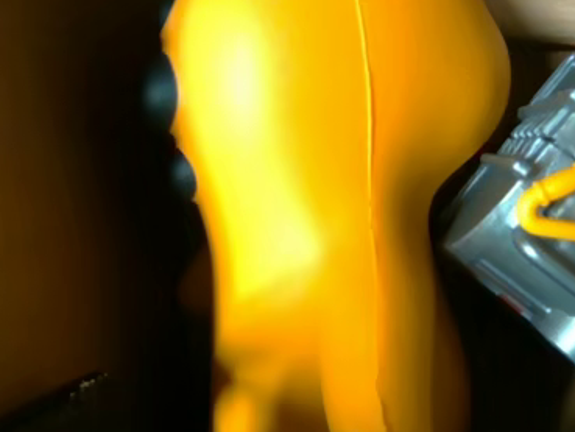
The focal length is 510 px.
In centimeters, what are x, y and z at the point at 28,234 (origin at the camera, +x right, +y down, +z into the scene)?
(-4.3, 0.3, 9.0)

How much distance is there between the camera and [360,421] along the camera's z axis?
0.082 m

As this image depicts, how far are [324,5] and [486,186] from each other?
0.041m

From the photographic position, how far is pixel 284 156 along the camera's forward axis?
0.284 feet

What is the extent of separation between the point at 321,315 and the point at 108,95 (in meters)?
0.066

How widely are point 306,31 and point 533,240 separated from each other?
0.050 metres

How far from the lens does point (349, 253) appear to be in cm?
8.4

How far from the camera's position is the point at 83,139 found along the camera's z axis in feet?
0.344

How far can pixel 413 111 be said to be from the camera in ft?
0.274

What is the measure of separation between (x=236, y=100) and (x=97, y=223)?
41 millimetres

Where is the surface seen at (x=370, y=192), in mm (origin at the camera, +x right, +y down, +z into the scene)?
(14, -4, 84)

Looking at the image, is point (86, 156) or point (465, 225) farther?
point (86, 156)

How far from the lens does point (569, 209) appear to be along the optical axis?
7.6 cm

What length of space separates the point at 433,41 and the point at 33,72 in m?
0.069

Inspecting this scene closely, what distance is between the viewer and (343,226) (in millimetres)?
85

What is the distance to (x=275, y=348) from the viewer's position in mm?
90

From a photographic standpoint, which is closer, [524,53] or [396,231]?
[396,231]

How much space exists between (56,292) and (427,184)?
0.069m

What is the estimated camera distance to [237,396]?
0.093 m

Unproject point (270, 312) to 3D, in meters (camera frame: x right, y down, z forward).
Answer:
(-0.003, 0.017, 0.090)

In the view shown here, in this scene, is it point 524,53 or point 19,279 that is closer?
point 19,279
